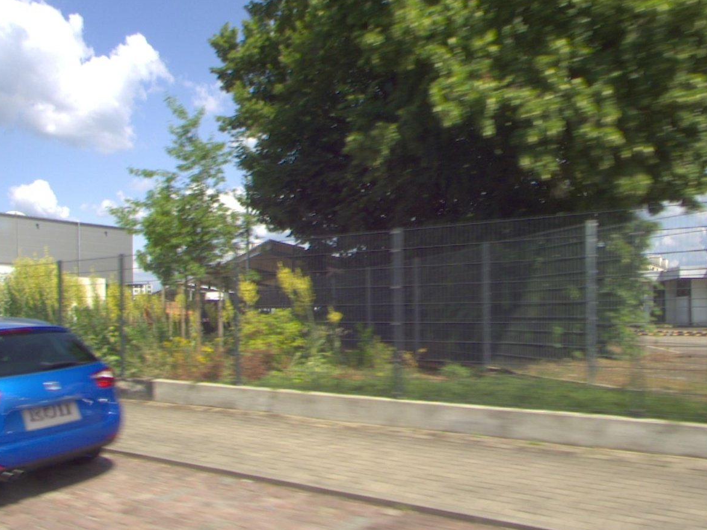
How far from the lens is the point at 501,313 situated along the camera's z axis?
1185cm

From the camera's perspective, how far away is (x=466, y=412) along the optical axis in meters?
6.06

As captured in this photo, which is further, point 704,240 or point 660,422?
point 704,240

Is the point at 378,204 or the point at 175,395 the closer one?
the point at 175,395

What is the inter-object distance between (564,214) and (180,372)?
24.9ft

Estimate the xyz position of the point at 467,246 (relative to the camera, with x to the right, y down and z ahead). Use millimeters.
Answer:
(2467, -386, 12736)

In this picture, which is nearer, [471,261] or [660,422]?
[660,422]

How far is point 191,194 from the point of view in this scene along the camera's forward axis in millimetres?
13280

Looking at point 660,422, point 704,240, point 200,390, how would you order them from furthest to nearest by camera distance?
point 200,390, point 704,240, point 660,422

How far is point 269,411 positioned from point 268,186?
1017cm

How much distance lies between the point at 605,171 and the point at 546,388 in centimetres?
389

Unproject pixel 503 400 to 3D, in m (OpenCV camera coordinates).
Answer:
(1.62, 1.40, 6.22)

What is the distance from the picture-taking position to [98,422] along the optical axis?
16.8 ft

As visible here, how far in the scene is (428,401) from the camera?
6499 millimetres

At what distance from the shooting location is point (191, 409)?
26.4 feet

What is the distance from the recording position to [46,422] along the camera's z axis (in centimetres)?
481

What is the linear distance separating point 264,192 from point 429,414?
46.3ft

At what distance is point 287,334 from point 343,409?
397 centimetres

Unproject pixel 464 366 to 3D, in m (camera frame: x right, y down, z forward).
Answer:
(2.07, 1.80, 10.84)

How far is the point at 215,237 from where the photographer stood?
13.6 meters

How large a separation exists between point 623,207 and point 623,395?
3.99m

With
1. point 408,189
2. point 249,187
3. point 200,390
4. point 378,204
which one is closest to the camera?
point 200,390

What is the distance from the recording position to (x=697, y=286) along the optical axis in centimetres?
3894
